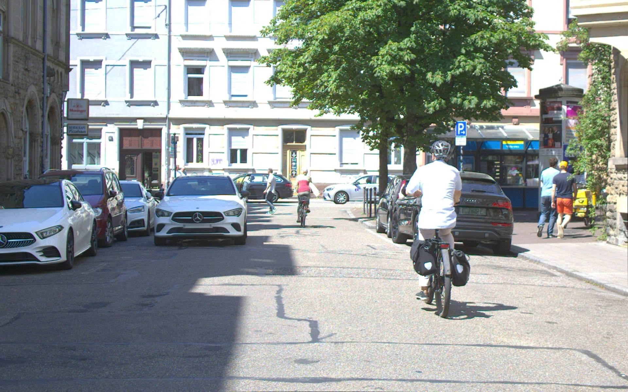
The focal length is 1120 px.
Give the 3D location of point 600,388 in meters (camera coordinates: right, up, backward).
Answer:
(2.06, -1.40, -7.99)

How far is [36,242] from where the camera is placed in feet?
54.6

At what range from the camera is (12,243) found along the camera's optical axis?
1658cm

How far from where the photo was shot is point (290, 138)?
6057 centimetres

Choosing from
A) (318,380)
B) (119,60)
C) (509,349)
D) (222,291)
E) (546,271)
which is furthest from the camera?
(119,60)

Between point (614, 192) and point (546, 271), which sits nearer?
point (546, 271)

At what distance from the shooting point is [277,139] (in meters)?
60.5

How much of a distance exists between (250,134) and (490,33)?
31140 millimetres

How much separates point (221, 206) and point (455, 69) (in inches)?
468

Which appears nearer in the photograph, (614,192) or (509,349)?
(509,349)

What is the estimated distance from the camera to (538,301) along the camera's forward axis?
13.6 meters

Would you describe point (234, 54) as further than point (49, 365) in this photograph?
Yes

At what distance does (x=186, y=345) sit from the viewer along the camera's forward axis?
32.0ft

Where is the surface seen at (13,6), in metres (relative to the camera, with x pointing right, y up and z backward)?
(-8.77, 5.45, -33.00)

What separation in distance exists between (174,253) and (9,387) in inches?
471

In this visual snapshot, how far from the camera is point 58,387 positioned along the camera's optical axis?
7807 mm

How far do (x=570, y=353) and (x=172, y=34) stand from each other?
52502 millimetres

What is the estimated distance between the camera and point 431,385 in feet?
25.9

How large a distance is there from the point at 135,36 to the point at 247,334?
51.5 metres

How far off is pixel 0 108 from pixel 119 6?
30.2 metres

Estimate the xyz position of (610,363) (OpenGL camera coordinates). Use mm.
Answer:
(2436, -1393, -9142)

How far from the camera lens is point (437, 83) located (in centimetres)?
3634

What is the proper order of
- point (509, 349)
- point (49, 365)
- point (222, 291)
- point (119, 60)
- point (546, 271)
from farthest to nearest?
point (119, 60), point (546, 271), point (222, 291), point (509, 349), point (49, 365)
